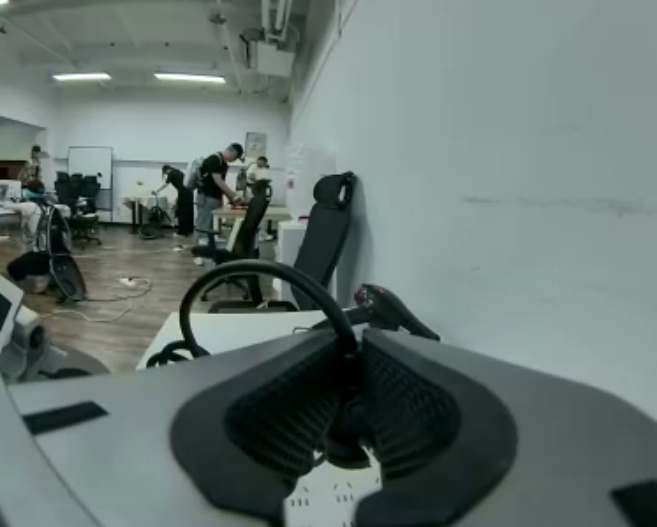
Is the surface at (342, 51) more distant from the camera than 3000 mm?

No

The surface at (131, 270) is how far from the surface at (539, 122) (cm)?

394.7 cm

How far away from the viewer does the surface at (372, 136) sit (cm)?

93.7 cm

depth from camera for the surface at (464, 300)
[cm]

50.7 cm

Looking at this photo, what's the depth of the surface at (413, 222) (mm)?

692 mm

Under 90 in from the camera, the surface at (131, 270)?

No

